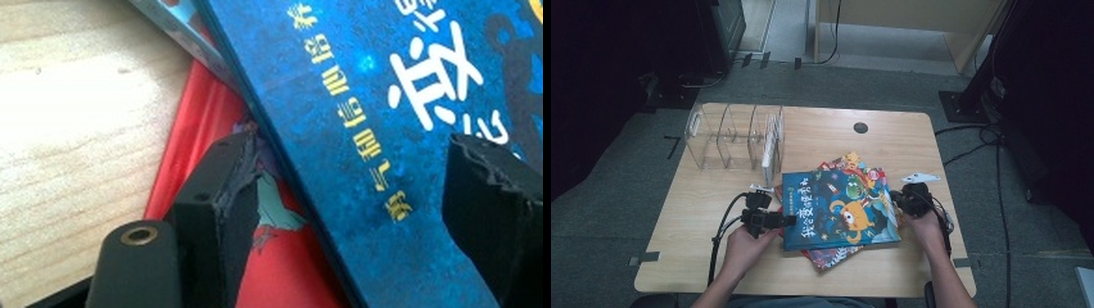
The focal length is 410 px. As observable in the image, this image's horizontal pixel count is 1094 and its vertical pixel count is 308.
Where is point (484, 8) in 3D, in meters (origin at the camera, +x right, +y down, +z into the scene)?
(0.083, -0.057, 0.150)

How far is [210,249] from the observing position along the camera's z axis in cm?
7.2

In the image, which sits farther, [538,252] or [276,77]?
[276,77]

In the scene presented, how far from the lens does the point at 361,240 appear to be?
0.098 metres

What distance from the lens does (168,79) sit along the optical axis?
4.70 inches

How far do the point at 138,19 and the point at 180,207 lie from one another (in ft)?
0.233

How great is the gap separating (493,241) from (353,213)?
0.106 feet

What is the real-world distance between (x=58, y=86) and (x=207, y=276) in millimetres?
68

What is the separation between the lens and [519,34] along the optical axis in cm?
15.7

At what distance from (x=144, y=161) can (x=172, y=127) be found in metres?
0.013

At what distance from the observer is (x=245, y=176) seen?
85mm

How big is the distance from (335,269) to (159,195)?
0.046 metres

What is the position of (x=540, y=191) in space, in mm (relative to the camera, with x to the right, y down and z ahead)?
(48, 7, 68)

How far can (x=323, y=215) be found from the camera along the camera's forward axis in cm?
9.5

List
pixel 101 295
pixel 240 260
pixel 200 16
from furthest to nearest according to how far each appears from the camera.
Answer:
pixel 200 16, pixel 240 260, pixel 101 295

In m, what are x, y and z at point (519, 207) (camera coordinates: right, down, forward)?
(0.044, 0.010, 0.068)

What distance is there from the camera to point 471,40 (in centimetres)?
14.0

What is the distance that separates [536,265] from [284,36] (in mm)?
72

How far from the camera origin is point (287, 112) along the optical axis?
0.095 metres

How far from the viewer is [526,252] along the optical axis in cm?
6.8

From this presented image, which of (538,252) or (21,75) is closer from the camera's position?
(538,252)

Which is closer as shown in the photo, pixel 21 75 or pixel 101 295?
pixel 101 295

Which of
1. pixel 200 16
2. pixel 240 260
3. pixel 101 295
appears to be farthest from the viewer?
pixel 200 16
